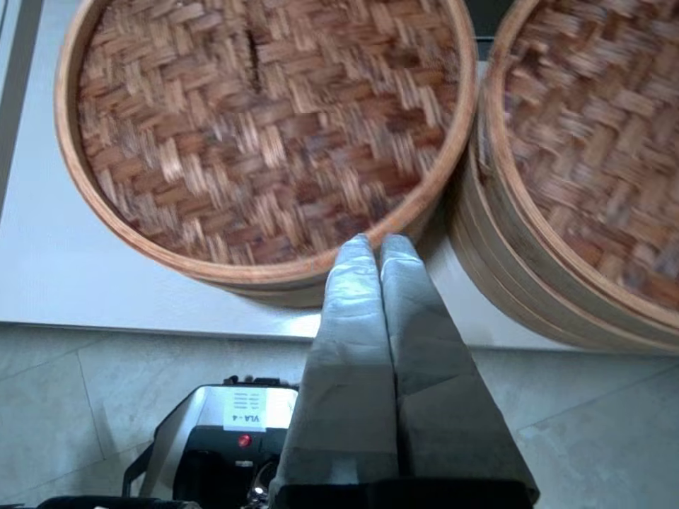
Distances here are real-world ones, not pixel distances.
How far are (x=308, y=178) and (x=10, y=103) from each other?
0.384m

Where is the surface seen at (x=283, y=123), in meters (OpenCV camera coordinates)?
(-0.037, -0.086, 0.300)

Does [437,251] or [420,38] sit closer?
[420,38]

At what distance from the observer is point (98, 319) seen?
423 mm

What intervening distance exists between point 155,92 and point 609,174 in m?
0.299

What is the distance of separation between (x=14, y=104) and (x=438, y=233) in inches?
17.95

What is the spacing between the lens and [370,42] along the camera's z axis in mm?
303

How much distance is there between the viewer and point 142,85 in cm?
31.6

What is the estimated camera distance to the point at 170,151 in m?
0.306

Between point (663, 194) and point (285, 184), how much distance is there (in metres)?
0.226

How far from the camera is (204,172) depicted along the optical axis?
0.987 ft

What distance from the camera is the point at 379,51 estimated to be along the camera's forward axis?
0.300 meters

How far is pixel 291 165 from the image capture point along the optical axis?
0.968 ft

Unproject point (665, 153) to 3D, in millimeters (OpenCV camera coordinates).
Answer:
(193, -60, 268)

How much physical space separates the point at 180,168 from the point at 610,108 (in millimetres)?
275

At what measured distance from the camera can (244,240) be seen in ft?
0.951

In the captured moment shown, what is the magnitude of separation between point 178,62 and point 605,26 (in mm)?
278

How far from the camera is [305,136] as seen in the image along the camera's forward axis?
0.297 m

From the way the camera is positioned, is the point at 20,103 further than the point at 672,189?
Yes

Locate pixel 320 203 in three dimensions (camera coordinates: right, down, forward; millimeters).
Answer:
(-12, -32, 289)
